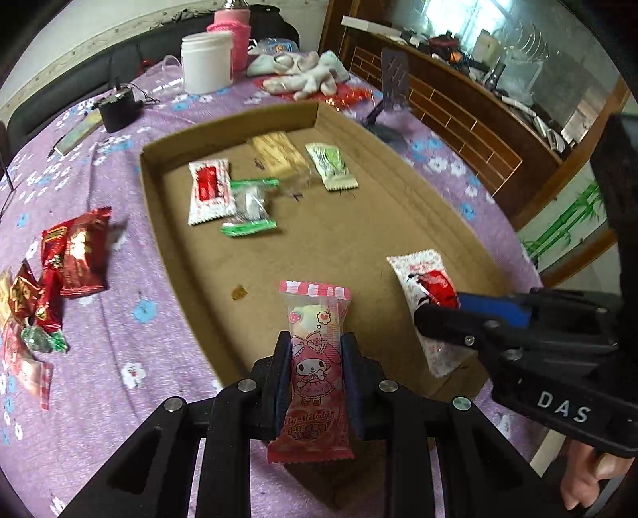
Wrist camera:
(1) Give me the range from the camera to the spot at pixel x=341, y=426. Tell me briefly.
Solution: The spot at pixel x=341, y=426 is at a depth of 9.8cm.
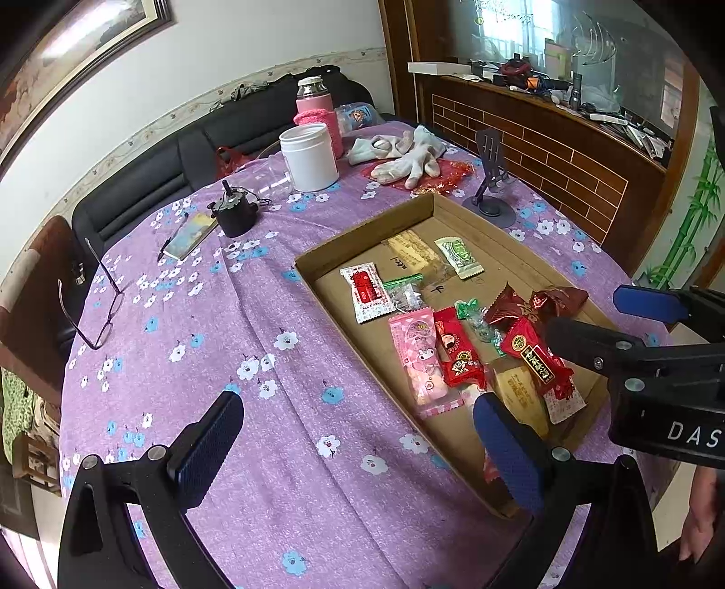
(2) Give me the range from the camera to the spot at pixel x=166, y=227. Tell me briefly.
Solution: The spot at pixel x=166, y=227 is at a depth of 48.5cm.
